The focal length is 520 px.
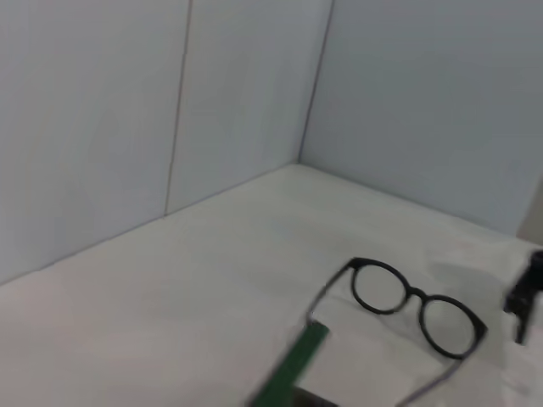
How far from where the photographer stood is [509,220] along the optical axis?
842mm

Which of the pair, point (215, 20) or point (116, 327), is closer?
point (116, 327)

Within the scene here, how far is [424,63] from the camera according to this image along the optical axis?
2.735ft

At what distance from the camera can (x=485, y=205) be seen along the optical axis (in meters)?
0.851

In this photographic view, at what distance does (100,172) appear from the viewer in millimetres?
523

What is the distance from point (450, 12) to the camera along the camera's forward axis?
2.608 feet

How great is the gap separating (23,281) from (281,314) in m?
0.242

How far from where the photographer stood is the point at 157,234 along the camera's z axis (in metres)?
0.609

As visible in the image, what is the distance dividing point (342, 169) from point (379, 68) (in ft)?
0.618

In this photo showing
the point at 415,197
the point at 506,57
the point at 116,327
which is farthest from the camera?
the point at 415,197

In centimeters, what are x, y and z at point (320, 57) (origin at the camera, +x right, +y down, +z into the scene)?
(9.5, -26.3, 91.3)

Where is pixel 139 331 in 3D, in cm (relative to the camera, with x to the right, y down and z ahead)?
(-10.8, 10.7, 44.3)

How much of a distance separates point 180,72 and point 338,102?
0.410 metres

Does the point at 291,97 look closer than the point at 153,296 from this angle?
No

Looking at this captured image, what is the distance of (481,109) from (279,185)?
33.6 cm

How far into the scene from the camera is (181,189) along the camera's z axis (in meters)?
0.666

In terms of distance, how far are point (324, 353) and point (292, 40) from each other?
50.8 cm

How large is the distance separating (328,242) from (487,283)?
20.4 cm

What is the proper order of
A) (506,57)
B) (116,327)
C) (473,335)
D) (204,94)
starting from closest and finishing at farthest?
(116,327) → (473,335) → (204,94) → (506,57)

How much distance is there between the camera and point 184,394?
0.387 m

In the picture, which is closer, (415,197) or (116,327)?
(116,327)

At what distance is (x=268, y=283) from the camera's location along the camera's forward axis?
0.556m

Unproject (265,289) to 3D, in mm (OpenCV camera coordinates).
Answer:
(0, 88, 544)
